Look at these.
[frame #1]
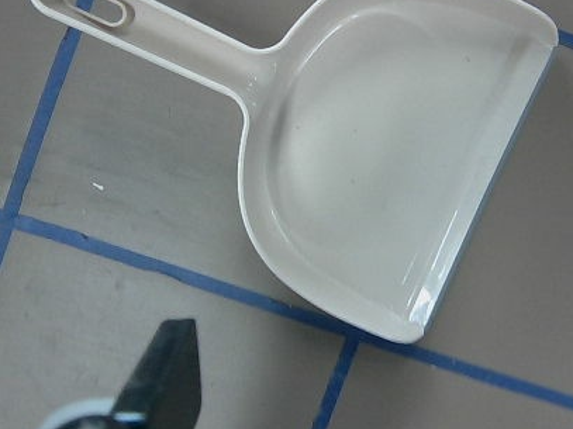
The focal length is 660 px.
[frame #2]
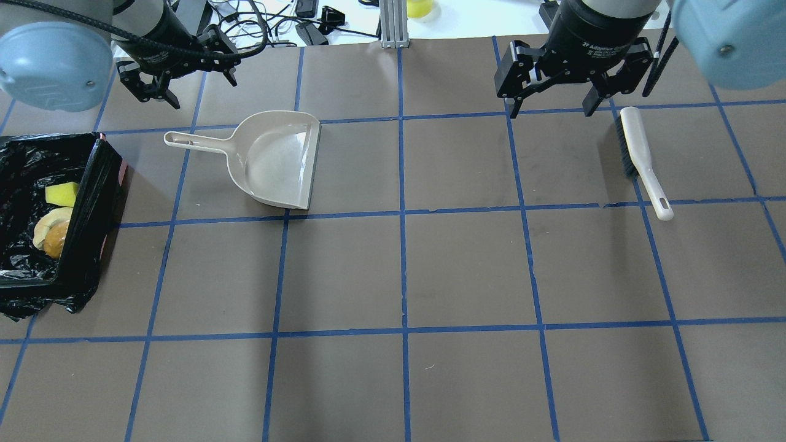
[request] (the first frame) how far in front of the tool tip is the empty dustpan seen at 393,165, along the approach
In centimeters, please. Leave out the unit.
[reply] 27.9
